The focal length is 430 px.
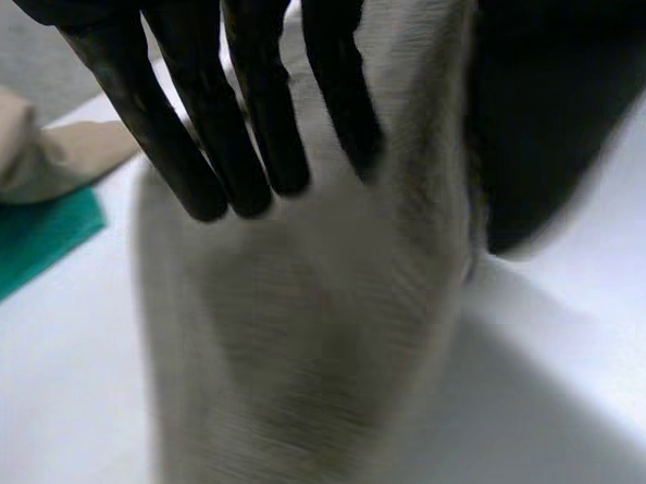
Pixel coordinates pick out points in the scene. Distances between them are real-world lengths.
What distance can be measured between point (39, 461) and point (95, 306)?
6.9 centimetres

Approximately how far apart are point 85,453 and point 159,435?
0.028 meters

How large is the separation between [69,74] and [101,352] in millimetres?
488

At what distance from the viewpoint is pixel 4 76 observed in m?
0.503

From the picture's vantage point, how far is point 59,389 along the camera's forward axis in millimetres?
178

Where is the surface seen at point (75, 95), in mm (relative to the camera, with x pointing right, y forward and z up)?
(-318, 544, 189)

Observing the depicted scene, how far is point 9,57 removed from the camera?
49.7 cm

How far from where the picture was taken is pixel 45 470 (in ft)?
0.514

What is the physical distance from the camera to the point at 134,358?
18.1cm

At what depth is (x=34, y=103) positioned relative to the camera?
0.529 m

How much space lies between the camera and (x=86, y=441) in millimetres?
161

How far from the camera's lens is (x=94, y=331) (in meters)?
0.194

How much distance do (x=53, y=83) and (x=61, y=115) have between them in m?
0.040

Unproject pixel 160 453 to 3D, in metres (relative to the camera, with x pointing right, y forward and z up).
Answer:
(-0.059, 0.155, -0.077)

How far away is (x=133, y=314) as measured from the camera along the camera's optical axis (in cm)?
19.6

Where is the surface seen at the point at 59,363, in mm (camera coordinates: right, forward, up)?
(-117, 188, -54)

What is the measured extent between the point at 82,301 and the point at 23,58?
1.487ft
